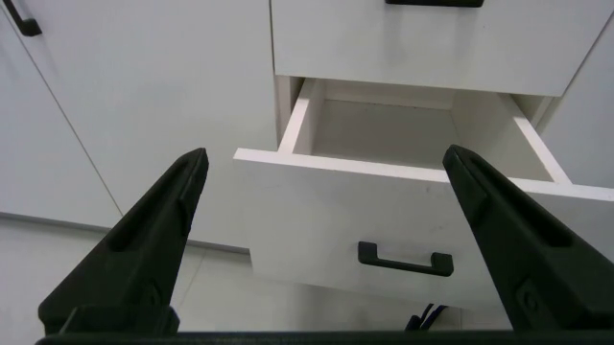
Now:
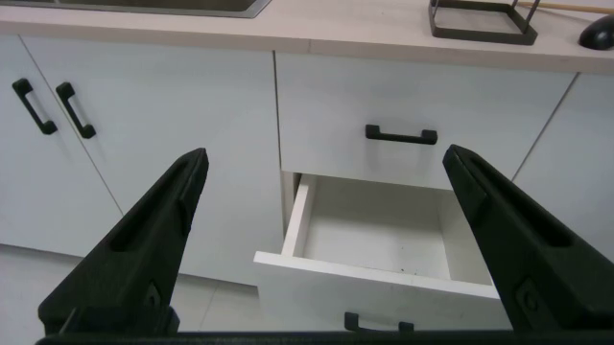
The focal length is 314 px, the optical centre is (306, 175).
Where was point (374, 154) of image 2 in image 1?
[395, 36]
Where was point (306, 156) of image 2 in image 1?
[306, 47]
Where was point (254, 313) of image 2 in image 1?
[248, 283]
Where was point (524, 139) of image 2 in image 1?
out of view
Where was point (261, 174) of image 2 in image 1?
[249, 81]
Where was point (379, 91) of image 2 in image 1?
out of view
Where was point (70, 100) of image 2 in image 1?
out of view
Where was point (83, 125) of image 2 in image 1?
[24, 18]
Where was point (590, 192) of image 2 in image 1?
out of view
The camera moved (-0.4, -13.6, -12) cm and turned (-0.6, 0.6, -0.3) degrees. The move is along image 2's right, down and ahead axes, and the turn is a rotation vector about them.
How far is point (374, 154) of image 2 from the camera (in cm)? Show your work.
In image 1: (395, 36)
Lens distortion: small
With the camera's turn undone = (395, 36) rotated by (0.6, -0.6, 0.3) degrees = (393, 33)
Parallax in y = 33 − 154 = -121 px
Pixels from centre = 33 − 175 = -142 px
Depth = (focal length × move down − pixels from centre × move ahead) / parallax = (314 × (-13.6) − (-142) × (-12)) / (-121) = (-4270.4 − 1704) / (-121) = -5974.4 / (-121) = 49.4 cm
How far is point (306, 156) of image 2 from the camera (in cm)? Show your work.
In image 1: (306, 47)
Lens distortion: small
With the camera's turn undone = (306, 47) rotated by (0.6, -0.6, 0.3) degrees = (303, 43)
Parallax in y = 43 − 156 = -113 px
Pixels from centre = 43 − 175 = -132 px
Depth = (focal length × move down − pixels from centre × move ahead) / parallax = (314 × (-13.6) − (-132) × (-12)) / (-113) = (-4270.4 − 1584) / (-113) = -5854.4 / (-113) = 51.8 cm
